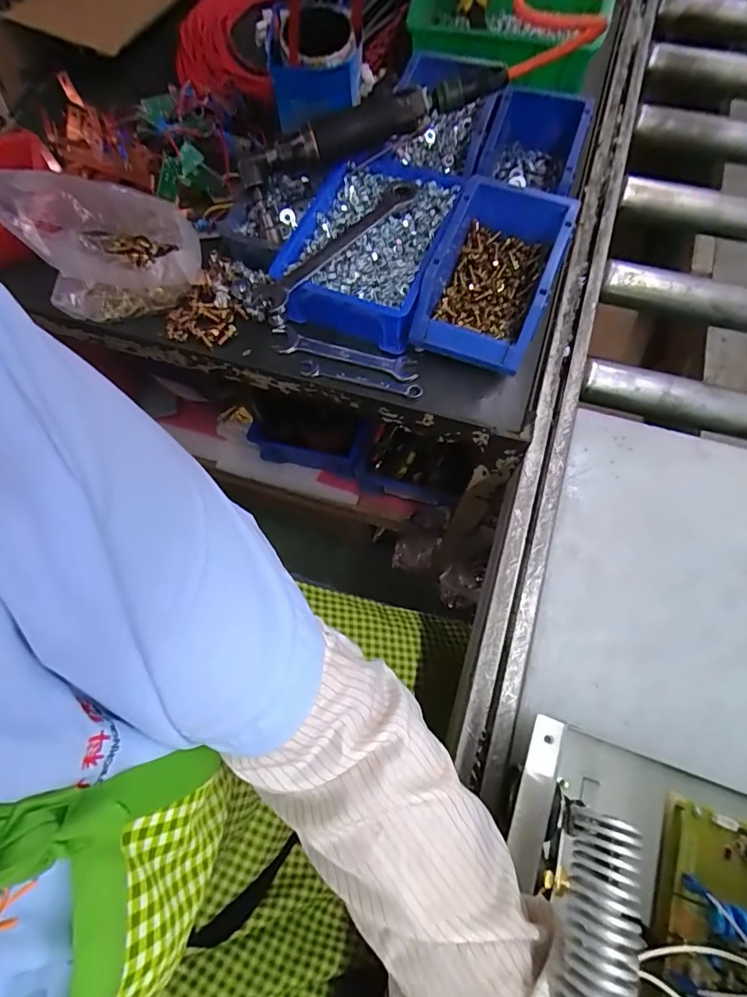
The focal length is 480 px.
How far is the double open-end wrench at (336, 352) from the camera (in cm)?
51.1
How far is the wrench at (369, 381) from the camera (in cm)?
49.1
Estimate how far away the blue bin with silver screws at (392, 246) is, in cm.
52.4
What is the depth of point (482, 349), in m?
0.445
